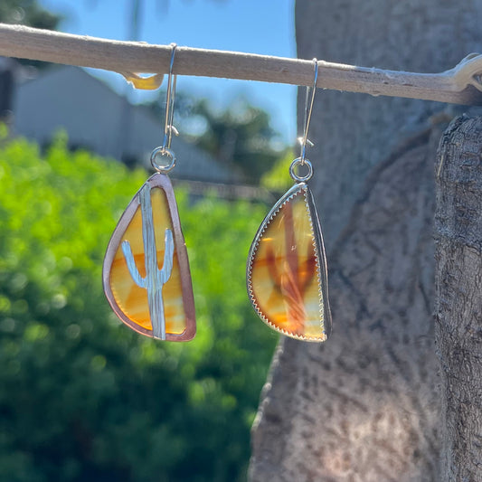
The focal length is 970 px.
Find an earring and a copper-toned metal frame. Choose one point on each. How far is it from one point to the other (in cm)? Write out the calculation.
Earring: at (154, 252), depth ~ 18.3 cm
Copper-toned metal frame: at (180, 256), depth ~ 18.2 cm
Offset in the image plane ~ 0.5 cm
Depth offset = 18.3 - 18.2 = 0.1 cm
Straight-line distance = sqrt(offset in the image plane**2 + depth offset**2) = sqrt(0.5**2 + 0.1**2) = 0.5 cm
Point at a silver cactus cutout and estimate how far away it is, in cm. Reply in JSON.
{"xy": [151, 264], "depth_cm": 18.3}
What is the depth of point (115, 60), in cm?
16.5
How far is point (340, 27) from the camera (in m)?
0.233
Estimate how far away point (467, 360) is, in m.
0.162
